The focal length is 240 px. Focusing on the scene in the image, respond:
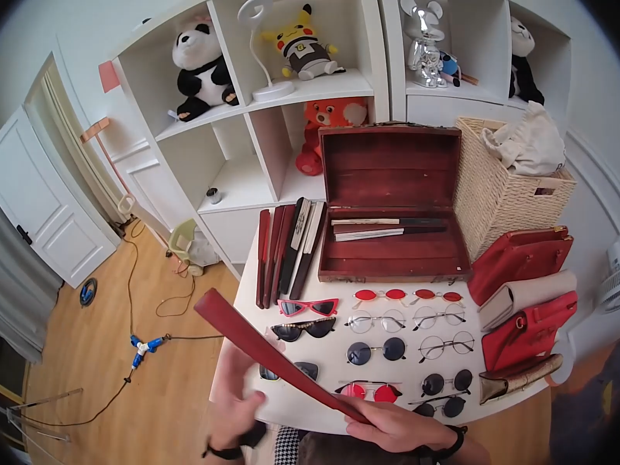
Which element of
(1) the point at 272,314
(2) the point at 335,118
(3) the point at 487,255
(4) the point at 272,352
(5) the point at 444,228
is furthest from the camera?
(2) the point at 335,118

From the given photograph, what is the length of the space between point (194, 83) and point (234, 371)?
2.386ft

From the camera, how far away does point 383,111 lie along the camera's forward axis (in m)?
0.54

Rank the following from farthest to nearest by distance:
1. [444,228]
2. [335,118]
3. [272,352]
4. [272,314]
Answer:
1. [335,118]
2. [444,228]
3. [272,314]
4. [272,352]

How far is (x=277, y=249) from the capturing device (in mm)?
633

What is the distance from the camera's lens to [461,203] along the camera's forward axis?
1.899 ft

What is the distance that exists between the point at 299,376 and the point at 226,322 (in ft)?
0.30

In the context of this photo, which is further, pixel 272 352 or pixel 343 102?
pixel 343 102

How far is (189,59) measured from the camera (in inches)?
18.32

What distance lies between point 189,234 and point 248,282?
114.5 cm

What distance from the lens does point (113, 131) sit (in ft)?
3.12

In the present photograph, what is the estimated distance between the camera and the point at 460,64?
55.3cm

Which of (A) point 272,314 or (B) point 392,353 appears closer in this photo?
(B) point 392,353

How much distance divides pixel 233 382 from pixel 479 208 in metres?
0.61

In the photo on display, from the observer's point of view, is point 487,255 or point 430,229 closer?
point 487,255

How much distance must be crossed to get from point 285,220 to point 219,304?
0.50 m

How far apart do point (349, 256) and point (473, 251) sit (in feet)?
1.13

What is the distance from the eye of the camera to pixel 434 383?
0.37 metres

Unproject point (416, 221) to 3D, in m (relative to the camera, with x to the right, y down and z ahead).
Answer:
(0.301, -0.032, 0.622)

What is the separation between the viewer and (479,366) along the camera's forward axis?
346 mm

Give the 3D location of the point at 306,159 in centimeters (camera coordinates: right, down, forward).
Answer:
(-1.2, -25.8, 81.0)

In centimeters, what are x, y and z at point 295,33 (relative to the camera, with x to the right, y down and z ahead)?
(-4.0, -67.1, 59.1)

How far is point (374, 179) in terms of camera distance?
67.5 centimetres
